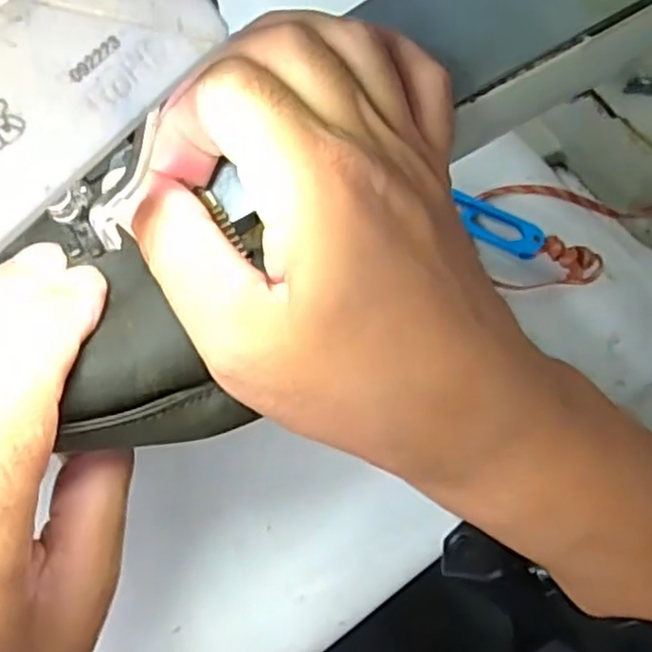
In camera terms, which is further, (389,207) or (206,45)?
(389,207)

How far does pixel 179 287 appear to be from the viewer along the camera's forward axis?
188 mm

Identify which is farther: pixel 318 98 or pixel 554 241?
pixel 554 241

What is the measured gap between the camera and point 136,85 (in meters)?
0.106

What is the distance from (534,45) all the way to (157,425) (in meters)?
0.173

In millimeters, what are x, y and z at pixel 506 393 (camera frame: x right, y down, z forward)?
(45, 17, 179)

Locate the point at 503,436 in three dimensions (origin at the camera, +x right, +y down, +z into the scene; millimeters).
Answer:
(44, 27, 178)

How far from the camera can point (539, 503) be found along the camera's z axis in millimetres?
183

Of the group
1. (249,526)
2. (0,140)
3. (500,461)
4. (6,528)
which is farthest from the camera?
(249,526)

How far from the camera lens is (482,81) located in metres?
0.232

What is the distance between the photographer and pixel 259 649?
30.6 cm

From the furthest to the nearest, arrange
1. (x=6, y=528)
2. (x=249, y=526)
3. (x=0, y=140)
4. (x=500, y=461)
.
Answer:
1. (x=249, y=526)
2. (x=500, y=461)
3. (x=6, y=528)
4. (x=0, y=140)

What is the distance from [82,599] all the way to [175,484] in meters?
0.120

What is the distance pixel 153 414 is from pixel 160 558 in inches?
5.50

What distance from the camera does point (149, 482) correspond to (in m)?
0.319

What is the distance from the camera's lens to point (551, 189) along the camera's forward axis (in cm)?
35.9

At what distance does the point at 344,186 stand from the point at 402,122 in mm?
48

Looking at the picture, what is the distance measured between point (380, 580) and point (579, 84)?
0.712 feet

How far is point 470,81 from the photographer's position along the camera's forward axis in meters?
0.231

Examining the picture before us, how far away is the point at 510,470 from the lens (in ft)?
0.594

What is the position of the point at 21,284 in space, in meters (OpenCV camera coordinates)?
(-0.081, -0.011, 0.193)

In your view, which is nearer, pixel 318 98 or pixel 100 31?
pixel 100 31
